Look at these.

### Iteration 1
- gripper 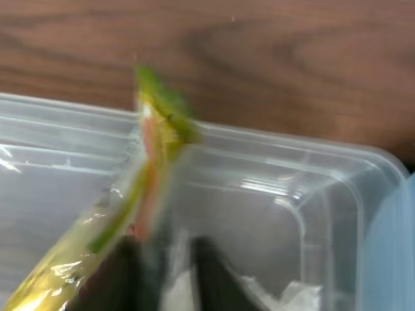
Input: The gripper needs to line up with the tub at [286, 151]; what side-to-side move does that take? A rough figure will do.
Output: It comes to 10cm right.
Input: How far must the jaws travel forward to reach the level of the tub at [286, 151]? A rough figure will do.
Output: About 17cm along the axis.

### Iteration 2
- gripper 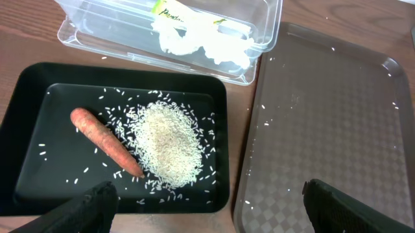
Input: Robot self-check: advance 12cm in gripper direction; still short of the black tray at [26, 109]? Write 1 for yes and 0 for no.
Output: 1
